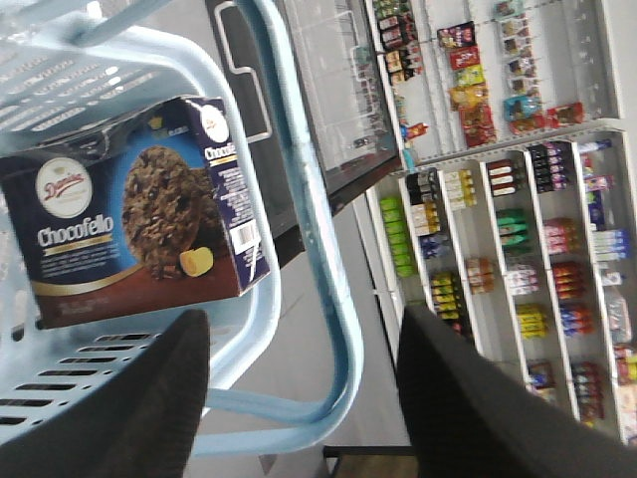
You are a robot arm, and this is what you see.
Along the tool axis, the Chocofello cookie carton at [140, 209] sits beyond the tool tip by 0.189 metres.
The side offset from the fingertips to the Chocofello cookie carton at [140, 209] works out to 0.101 metres left.
The distance from the fingertips to the basket at [60, 419] is 0.061 metres.
